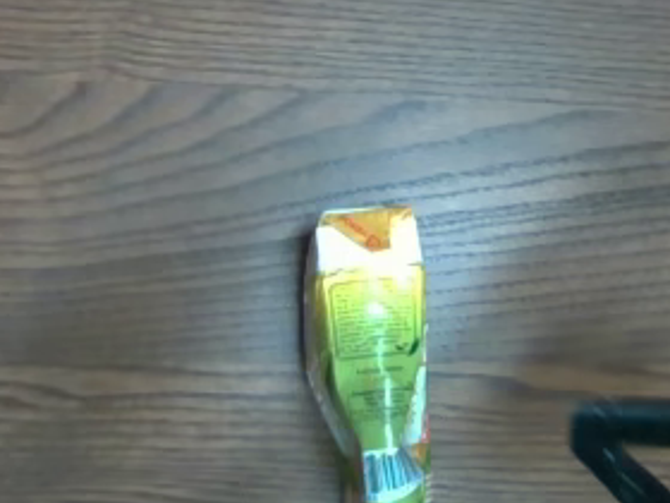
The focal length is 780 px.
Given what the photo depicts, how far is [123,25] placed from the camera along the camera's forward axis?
34.9 cm

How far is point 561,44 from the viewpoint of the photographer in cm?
36.6

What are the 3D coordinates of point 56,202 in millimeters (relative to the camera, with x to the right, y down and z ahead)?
(-116, -20, 339)

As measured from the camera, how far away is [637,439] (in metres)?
0.182

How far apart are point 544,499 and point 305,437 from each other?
0.113m

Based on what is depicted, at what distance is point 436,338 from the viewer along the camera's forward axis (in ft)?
1.136

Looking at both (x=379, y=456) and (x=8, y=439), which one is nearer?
(x=379, y=456)

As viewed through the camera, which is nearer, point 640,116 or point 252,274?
point 252,274

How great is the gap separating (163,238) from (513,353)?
0.535ft

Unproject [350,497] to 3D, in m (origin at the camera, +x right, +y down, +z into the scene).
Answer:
(0.007, 0.096, 0.301)

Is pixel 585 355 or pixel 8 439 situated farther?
pixel 585 355

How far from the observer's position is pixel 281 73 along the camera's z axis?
0.353 m

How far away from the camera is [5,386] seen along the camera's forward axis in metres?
0.330

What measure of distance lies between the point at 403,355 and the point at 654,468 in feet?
0.503

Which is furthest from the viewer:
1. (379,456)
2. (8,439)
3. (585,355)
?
(585,355)

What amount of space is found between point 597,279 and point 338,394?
0.146 metres

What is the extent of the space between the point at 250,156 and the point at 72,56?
0.281ft

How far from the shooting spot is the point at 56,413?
1.085ft

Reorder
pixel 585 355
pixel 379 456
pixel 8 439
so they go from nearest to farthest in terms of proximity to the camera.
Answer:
pixel 379 456, pixel 8 439, pixel 585 355

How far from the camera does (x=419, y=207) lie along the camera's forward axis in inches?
13.86

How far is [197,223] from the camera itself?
343 mm

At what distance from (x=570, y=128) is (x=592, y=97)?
19 millimetres

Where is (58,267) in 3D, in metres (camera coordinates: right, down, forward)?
(-0.115, 0.007, 0.337)
